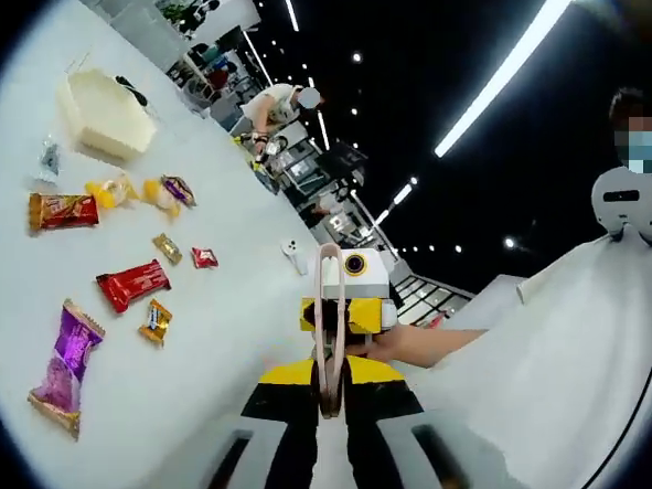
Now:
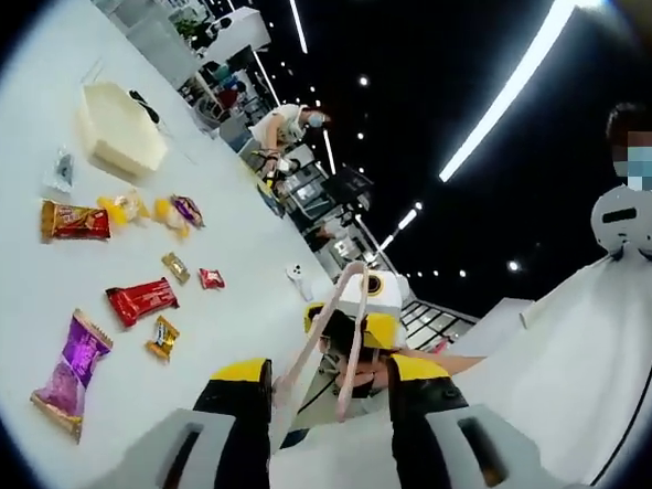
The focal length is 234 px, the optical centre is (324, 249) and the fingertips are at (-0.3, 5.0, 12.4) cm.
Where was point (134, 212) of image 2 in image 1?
[122, 195]
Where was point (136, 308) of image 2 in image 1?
[127, 293]
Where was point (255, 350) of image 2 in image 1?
[252, 330]
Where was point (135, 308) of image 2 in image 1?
[126, 293]
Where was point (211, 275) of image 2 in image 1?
[204, 254]
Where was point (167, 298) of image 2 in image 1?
[158, 280]
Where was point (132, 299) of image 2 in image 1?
[123, 284]
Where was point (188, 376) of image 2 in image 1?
[183, 361]
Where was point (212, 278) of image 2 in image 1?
[205, 257]
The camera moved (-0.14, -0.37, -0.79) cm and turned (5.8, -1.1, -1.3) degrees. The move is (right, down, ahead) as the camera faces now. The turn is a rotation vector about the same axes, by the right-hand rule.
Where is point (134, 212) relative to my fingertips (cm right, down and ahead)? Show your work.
Match in image 1: (122, 195)
Lens distortion: too large to triangulate
Estimated depth ≈ 20.3 cm
Right of the camera ≈ -22.3 cm
Down from the camera ≈ -4.4 cm
From the fingertips = (right, down, depth) - fingertips = (-22.3, -4.4, 20.3) - (-0.3, 5.0, 12.4) = (-22.0, -9.4, 7.9) cm
Is that point where the fingertips would close? no
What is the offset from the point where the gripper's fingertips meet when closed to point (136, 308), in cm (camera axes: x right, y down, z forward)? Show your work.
Match in image 1: (127, 293)
Lens distortion: too large to triangulate
Estimated depth ≈ 15.0 cm
Right of the camera ≈ -16.5 cm
Down from the camera ≈ 5.1 cm
From the fingertips = (right, down, depth) - fingertips = (-16.5, 5.1, 15.0) - (-0.3, 5.0, 12.4) = (-16.2, 0.1, 2.6) cm
Is that point where the fingertips would close? no
